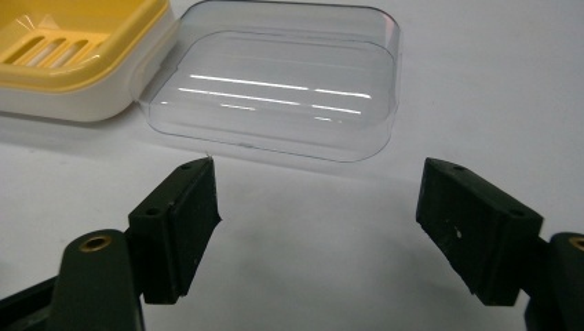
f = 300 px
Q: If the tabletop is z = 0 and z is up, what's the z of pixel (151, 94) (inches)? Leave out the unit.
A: 0.0
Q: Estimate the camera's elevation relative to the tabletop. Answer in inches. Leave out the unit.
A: 4.4
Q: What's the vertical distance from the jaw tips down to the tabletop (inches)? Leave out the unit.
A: 0.6
